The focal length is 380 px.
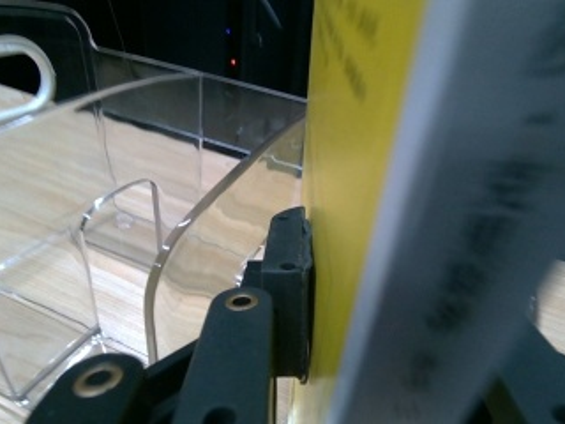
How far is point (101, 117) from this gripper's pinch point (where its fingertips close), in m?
0.135

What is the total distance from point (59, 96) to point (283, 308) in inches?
8.68

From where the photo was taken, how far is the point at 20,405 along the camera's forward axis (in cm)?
18.3

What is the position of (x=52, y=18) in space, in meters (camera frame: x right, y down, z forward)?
(-0.124, -0.105, 0.215)

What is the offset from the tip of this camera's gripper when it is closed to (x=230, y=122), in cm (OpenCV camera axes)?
(-4.6, -6.1, 11.5)

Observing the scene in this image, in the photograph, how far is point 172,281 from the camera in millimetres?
107

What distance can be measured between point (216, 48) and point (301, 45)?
0.325m

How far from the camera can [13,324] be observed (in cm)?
21.6

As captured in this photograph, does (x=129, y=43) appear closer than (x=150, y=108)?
No

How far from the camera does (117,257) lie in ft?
0.880

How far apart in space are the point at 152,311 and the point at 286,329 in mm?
40

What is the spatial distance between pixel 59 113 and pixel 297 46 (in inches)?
57.96

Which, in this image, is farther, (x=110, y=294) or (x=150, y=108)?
(x=110, y=294)

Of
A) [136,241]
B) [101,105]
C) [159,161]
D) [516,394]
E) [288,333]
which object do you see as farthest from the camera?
[136,241]

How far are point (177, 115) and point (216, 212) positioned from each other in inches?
4.84

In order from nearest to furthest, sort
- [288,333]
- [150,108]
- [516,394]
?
[516,394] → [288,333] → [150,108]

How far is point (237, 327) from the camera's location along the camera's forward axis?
6.7 centimetres

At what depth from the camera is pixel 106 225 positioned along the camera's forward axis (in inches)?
11.57

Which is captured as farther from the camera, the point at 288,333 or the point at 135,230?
the point at 135,230

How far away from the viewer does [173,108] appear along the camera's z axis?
0.708 ft

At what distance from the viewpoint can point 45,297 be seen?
0.233 meters

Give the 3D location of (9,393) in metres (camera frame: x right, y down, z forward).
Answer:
(-0.127, 0.084, 0.186)

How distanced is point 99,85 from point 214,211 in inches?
6.85

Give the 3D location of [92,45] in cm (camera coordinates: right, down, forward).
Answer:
(-11.3, -10.0, 23.6)

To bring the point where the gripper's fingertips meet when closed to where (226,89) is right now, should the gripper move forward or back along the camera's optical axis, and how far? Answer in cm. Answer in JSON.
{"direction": "forward", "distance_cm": 10.3}

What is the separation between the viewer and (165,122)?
8.56 inches

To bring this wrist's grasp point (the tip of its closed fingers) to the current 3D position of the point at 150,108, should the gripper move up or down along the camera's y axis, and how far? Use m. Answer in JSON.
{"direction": "up", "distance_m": 0.063}
